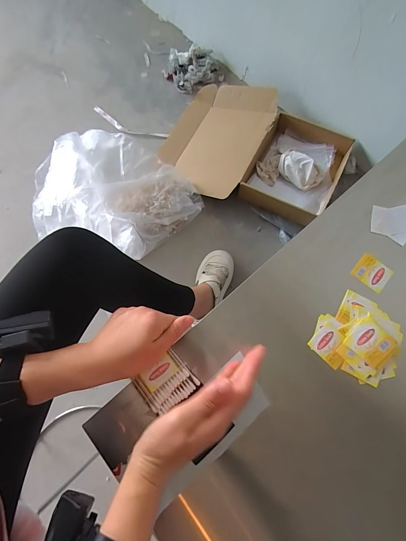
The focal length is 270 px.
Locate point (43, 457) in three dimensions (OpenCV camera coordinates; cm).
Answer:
(-41.3, 48.6, 69.5)

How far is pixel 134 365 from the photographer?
0.956 ft

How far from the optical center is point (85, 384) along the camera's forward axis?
10.92 inches

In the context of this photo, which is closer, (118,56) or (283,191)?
(283,191)

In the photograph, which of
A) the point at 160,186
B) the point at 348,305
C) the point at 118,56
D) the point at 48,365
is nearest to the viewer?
the point at 48,365

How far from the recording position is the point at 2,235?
0.919 meters

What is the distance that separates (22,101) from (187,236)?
2.629 ft

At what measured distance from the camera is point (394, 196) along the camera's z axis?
39.3 cm

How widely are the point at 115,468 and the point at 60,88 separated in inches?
47.08

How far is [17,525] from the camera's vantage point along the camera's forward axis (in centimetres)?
30.7

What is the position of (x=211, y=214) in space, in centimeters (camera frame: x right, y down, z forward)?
(2.7, -18.0, 86.9)

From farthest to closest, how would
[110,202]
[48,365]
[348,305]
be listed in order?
1. [110,202]
2. [348,305]
3. [48,365]

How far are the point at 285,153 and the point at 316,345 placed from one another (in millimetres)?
731

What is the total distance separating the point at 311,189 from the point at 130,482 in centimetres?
89.8

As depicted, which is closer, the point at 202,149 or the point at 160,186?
the point at 160,186

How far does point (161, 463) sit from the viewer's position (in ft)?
0.783

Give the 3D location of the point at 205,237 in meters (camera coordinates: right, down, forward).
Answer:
(0.008, -0.108, 0.884)

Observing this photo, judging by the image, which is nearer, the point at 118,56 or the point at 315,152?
the point at 315,152

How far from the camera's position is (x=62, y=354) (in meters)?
0.284

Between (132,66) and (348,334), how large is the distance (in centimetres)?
121.0

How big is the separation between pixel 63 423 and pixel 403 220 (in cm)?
89.2

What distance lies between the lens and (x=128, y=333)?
30.2cm

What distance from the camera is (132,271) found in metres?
0.500
